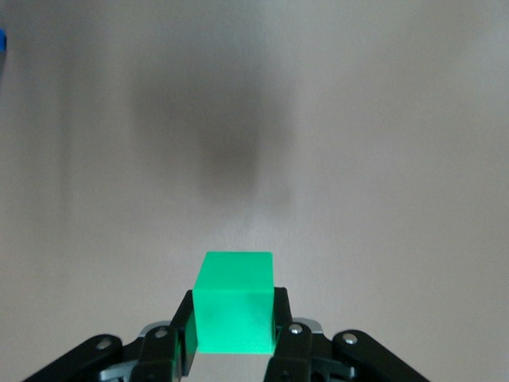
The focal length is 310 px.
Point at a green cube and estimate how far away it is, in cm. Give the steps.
Position in the image: (234, 286)
Opposite edges: (233, 252), (233, 352)
Apparent size = 352 − 252 = 100 px
Real size ≈ 4.6 cm
Depth = focal length × real size ÷ apparent size = 310 × 4.6 ÷ 100 = 14.3 cm
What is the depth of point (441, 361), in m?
0.318
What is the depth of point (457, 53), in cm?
28.5
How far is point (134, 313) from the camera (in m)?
0.301
